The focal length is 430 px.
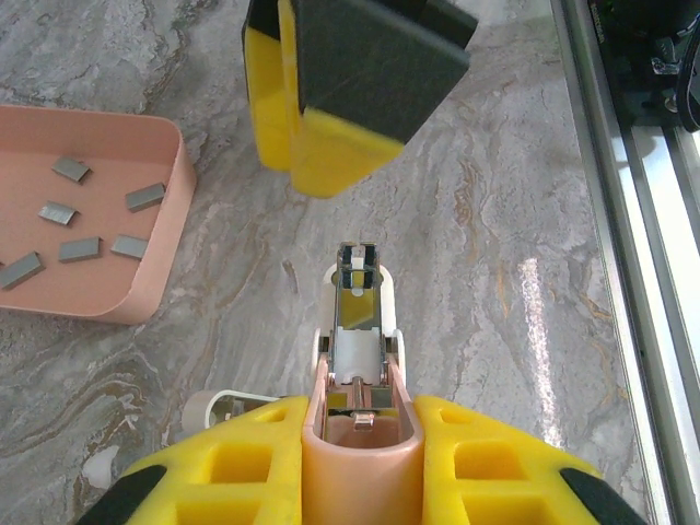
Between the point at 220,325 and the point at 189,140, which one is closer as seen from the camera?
the point at 220,325

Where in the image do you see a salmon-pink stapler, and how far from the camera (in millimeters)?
[362, 328], 129 millimeters

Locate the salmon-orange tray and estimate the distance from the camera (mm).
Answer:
(164, 263), 262 mm

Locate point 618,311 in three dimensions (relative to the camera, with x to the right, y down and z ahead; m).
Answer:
(0.158, 0.029, 0.256)

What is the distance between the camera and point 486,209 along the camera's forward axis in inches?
11.21

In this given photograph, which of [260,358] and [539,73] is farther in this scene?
[539,73]

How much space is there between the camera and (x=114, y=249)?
0.276 metres

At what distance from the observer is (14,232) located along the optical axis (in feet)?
0.946

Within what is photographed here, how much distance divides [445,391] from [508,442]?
7.08 inches

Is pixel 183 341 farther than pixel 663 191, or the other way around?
pixel 663 191

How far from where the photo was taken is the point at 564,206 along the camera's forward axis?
284mm

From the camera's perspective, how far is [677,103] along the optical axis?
300 mm

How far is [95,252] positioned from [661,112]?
40.2 centimetres

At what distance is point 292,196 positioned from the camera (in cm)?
29.4

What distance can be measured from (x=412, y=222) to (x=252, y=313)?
0.387 feet

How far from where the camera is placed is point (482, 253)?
0.896 ft

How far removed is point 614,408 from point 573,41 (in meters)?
0.282

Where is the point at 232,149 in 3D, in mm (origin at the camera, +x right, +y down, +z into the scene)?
(-89, -83, 311)

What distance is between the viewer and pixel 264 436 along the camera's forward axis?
0.072m
